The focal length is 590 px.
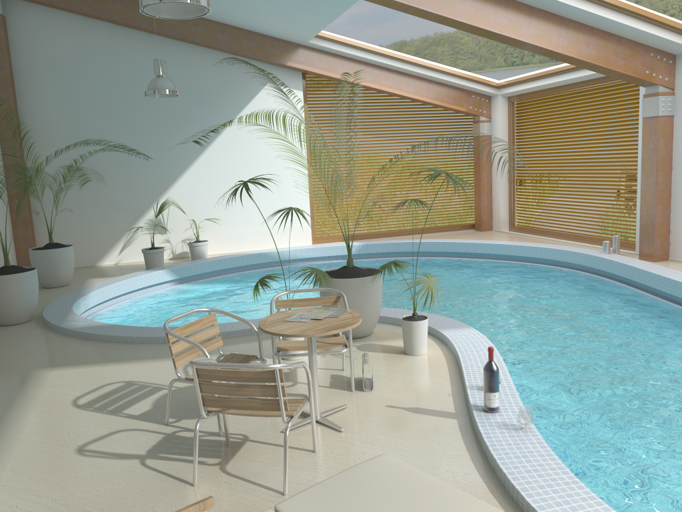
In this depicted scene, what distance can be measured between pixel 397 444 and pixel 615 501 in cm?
129

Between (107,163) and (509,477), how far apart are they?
10326 millimetres

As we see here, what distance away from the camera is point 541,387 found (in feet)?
16.8

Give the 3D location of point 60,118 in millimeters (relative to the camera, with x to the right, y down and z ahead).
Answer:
(-5254, -2574, 11055)

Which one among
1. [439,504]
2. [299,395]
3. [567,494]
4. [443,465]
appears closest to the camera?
[439,504]

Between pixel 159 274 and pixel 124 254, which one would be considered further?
pixel 124 254

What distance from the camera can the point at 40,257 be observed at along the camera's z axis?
9.35 m

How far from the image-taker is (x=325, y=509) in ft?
7.53

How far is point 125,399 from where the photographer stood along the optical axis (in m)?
4.68

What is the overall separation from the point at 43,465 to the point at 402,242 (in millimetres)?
9202

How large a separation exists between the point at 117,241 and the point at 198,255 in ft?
5.42

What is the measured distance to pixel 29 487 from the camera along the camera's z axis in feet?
11.2

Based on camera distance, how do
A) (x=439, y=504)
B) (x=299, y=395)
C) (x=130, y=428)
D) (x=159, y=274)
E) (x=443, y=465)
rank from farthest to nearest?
1. (x=159, y=274)
2. (x=130, y=428)
3. (x=299, y=395)
4. (x=443, y=465)
5. (x=439, y=504)

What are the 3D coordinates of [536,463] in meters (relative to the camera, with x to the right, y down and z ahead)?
(1.07, 1.14, 3.23)

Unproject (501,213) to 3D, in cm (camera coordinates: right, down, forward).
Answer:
(367, -97, 1349)

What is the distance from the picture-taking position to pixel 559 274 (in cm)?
981

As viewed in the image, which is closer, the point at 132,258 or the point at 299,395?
the point at 299,395

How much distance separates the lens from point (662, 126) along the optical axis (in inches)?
345

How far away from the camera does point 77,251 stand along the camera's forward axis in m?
11.5

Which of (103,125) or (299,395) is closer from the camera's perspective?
(299,395)

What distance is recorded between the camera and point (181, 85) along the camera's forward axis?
1163 cm

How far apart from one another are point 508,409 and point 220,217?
9.19m

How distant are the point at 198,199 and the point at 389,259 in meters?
4.08
